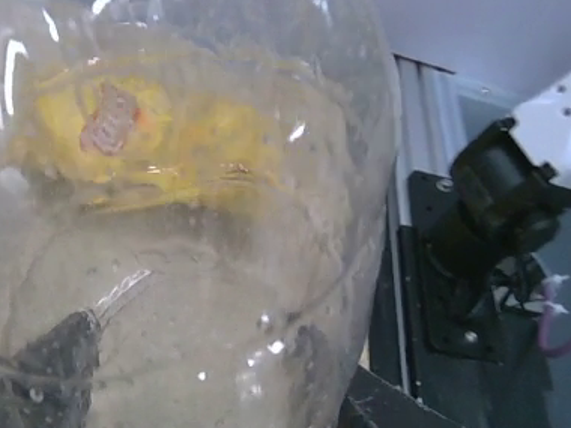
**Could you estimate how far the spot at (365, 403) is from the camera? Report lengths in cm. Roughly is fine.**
9 cm

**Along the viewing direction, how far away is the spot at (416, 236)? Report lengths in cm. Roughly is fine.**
56 cm

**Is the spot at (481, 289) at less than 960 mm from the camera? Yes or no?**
yes

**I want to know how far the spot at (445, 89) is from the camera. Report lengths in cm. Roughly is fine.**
73 cm

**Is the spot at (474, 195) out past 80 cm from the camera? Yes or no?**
no

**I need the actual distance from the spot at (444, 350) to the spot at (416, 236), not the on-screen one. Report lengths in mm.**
114 mm

